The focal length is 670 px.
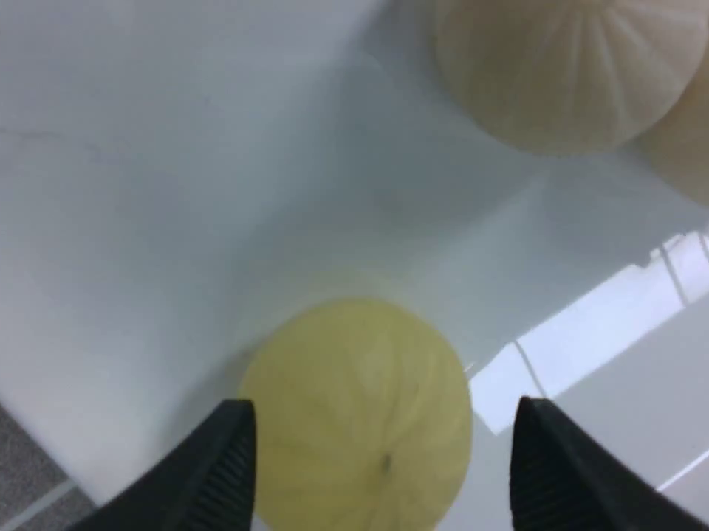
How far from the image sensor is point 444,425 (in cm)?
14.0

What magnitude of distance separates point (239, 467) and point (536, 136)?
0.276 feet

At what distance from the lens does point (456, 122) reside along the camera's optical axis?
156mm

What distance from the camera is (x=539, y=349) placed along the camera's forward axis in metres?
0.175

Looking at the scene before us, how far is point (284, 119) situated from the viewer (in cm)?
14.7

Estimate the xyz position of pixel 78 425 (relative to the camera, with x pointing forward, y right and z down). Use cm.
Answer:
(14.5, -6.0, 3.5)

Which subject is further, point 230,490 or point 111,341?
point 111,341

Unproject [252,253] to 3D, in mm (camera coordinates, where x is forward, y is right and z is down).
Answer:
(153, -23, -3)

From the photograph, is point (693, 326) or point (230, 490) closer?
point (230, 490)

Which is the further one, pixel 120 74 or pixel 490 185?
pixel 490 185

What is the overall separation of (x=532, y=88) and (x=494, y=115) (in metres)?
0.012

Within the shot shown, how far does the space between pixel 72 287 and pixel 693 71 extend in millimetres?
134

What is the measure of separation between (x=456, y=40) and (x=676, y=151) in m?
0.052

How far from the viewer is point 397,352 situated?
0.474 feet

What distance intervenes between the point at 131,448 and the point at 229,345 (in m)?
0.032

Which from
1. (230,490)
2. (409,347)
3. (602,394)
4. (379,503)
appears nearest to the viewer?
(230,490)

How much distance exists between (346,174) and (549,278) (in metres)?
0.060

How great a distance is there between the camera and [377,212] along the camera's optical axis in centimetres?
15.7

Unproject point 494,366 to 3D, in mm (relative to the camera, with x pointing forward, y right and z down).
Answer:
(173, 36, 27)

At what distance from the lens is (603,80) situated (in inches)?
4.75

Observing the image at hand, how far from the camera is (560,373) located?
0.178 metres

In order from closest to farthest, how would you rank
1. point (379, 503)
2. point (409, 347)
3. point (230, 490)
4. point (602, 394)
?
point (230, 490)
point (379, 503)
point (409, 347)
point (602, 394)

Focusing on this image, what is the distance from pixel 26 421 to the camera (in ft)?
0.457
